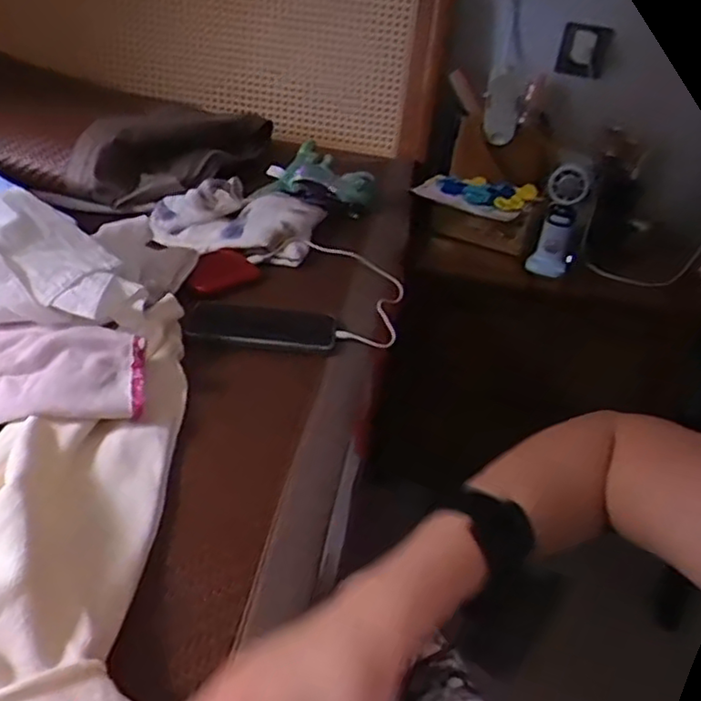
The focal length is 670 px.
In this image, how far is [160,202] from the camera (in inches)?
37.84

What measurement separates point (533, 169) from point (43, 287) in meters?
0.890

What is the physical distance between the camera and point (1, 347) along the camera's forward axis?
0.595 meters

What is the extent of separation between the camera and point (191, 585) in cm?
46.7

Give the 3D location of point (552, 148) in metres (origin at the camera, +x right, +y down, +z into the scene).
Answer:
(0.349, -0.349, 1.166)

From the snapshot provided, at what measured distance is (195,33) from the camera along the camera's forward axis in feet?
4.145

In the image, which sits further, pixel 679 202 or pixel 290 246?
pixel 679 202

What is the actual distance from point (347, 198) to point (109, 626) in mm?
761

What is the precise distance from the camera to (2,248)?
0.633 metres

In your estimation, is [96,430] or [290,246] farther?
[290,246]

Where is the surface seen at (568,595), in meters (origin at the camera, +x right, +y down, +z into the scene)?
(0.139, 0.157, 0.430)

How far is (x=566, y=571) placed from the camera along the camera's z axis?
0.423m

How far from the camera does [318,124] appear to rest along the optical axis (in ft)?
4.169

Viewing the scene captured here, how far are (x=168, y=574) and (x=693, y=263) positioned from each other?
1.023 meters

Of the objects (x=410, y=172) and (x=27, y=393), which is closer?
(x=27, y=393)

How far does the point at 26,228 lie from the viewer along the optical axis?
0.665 metres

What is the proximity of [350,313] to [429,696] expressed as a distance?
506 mm

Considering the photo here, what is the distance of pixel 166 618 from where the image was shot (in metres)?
0.436

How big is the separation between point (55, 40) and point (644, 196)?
1.157 m

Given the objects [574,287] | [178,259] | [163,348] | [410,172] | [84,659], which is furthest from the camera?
[410,172]

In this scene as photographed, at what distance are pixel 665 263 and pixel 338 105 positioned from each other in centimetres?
67.0

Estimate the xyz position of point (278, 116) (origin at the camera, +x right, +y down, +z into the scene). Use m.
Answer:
(-0.138, -0.445, 1.281)

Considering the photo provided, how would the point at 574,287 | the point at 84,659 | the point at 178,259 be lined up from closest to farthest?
the point at 84,659 → the point at 178,259 → the point at 574,287
